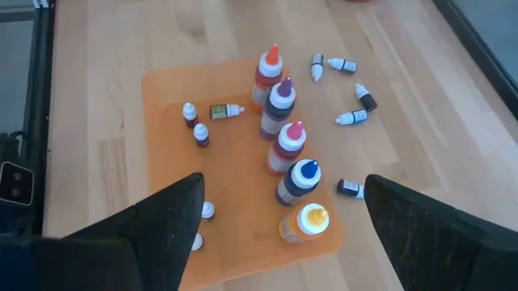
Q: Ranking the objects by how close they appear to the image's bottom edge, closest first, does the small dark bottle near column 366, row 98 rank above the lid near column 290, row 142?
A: no
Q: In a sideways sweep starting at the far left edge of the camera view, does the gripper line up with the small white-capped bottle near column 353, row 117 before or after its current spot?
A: after
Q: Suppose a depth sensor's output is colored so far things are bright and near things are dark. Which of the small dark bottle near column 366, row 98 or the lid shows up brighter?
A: the small dark bottle
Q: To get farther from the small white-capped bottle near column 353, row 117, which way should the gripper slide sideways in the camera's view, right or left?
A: left
